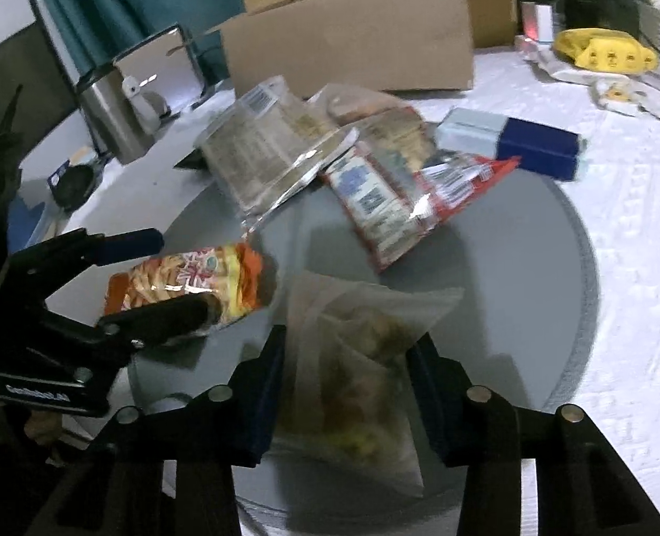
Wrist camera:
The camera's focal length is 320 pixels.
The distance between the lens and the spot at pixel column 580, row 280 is 12.4cm.
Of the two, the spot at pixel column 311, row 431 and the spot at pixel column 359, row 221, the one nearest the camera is the spot at pixel column 311, row 431.
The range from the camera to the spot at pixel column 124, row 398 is 15.9cm.
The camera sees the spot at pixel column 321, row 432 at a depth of 9.7cm.
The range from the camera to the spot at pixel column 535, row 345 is 11.6cm.
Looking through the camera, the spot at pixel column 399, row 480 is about 9.7cm away.
